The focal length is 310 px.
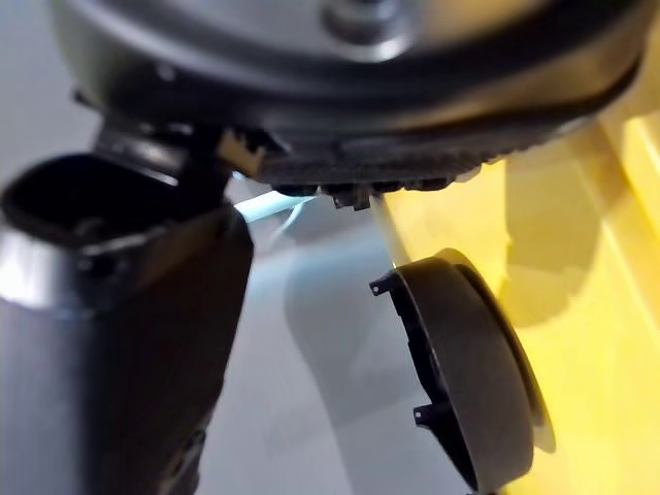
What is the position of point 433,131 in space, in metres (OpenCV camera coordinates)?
(0.017, -0.021, 0.054)

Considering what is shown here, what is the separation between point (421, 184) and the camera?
9.5 centimetres

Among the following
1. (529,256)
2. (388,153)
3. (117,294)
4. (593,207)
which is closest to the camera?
(117,294)

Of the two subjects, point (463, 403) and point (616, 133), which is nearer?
point (616, 133)

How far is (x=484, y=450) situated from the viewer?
170 mm

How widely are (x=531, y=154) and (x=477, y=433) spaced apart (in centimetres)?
14.8

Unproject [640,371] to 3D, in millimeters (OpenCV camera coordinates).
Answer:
(93, 35, 95)

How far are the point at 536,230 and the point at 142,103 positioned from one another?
0.407 feet

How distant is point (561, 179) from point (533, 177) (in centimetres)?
1.3

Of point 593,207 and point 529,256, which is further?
point 529,256

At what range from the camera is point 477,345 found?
178 mm

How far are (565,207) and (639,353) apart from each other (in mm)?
48

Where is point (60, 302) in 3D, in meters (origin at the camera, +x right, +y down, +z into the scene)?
(-0.033, 0.006, 0.037)

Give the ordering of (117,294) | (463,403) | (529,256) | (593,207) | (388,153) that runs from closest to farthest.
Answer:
1. (117,294)
2. (388,153)
3. (593,207)
4. (529,256)
5. (463,403)

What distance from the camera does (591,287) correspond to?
3.94 inches

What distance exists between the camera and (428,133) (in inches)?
2.16

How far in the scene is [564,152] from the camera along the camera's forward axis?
8.8 cm

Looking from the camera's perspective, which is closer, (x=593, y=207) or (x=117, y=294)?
(x=117, y=294)

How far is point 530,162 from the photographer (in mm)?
104

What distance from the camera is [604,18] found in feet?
0.135

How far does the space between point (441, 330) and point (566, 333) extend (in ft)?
0.226

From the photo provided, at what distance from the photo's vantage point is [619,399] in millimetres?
109
